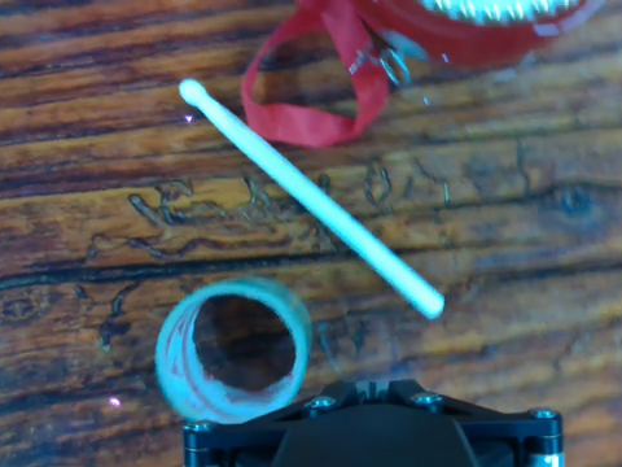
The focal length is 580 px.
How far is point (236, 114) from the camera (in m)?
0.401
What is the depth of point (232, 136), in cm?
39.4
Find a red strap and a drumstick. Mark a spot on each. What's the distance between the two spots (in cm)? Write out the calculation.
Red strap: pixel (289, 123), depth ~ 39.2 cm
Drumstick: pixel (421, 296), depth ~ 40.2 cm
Offset in the image plane ~ 14.7 cm
Depth offset = 40.2 - 39.2 = 1.0 cm
Straight-line distance = sqrt(offset in the image plane**2 + depth offset**2) = sqrt(14.7**2 + 1.0**2) = 14.7 cm
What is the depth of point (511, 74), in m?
0.411
